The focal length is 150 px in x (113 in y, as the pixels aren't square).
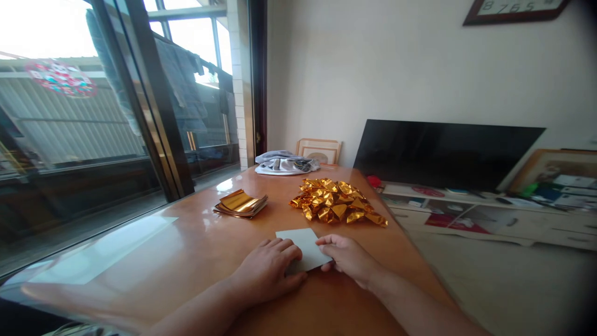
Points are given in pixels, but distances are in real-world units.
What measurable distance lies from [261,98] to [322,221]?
1418 millimetres

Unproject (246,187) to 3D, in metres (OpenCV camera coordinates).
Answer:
(-0.664, 0.244, 1.862)

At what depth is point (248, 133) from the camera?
149.9cm

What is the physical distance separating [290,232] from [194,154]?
4.230 feet

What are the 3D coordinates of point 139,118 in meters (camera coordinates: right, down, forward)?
(-0.694, -0.311, 0.645)

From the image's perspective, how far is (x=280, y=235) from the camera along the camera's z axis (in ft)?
1.35

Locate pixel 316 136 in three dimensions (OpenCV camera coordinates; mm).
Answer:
(205, -609, 1879)

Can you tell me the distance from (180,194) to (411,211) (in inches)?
73.19

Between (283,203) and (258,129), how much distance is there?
1.16 meters

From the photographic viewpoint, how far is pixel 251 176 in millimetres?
1740

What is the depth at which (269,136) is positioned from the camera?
1.55 m

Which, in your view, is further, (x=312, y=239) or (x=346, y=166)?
(x=346, y=166)

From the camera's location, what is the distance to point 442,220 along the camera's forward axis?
142.9 centimetres

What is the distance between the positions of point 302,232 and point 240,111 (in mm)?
1519

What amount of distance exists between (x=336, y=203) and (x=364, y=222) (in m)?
0.12

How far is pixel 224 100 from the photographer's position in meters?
2.21

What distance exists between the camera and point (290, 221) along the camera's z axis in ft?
1.61

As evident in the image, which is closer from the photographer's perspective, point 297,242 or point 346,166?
point 297,242

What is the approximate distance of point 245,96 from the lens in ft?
4.24

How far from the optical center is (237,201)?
539 mm
